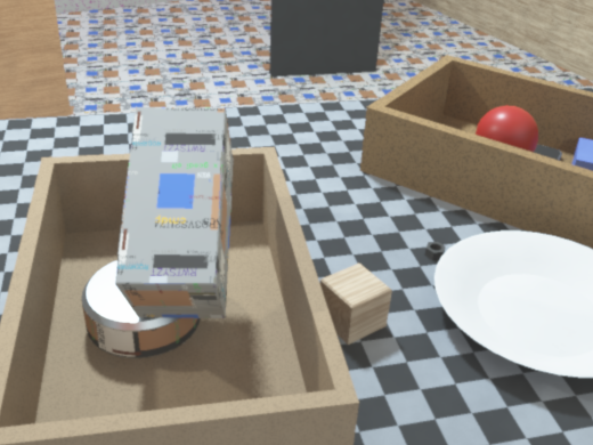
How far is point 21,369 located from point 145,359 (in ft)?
0.324

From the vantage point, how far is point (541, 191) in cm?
63.4

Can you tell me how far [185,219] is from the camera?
43.2cm

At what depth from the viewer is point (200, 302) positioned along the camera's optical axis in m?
0.449

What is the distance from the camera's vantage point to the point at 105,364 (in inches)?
19.32

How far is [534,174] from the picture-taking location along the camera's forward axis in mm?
630

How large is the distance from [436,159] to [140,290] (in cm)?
36.4

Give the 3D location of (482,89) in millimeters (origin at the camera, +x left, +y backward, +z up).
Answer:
(-224, -822, 160)

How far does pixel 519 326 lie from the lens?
54.1 centimetres

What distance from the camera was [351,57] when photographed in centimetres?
284.9

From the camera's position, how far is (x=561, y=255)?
0.604m

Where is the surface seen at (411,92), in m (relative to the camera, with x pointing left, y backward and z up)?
(-0.126, -0.754, 0.143)

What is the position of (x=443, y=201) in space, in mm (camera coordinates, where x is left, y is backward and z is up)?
(-149, -700, 22)

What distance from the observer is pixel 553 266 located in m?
0.600
